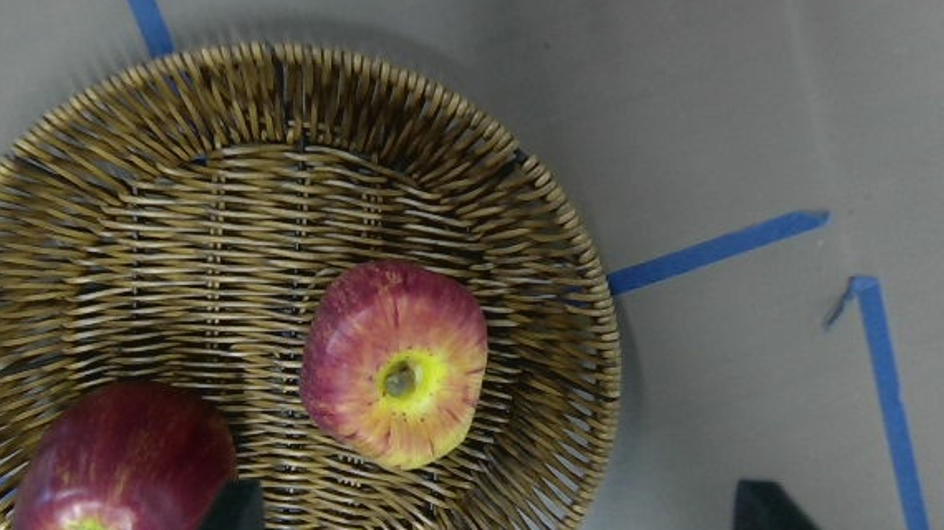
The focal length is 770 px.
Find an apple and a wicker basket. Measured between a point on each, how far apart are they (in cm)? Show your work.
Apple: pixel (398, 340), depth ≈ 25.2 cm
Wicker basket: pixel (161, 234), depth ≈ 30.2 cm
Offset in the image plane ≈ 10.1 cm
Depth offset = 30.2 - 25.2 = 5.0 cm
Straight-line distance = √(offset in the image plane² + depth offset²) = √(10.1² + 5.0²) = 11.3 cm
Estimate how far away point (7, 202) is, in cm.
27.1
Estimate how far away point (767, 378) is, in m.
0.328
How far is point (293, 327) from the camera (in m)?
0.311
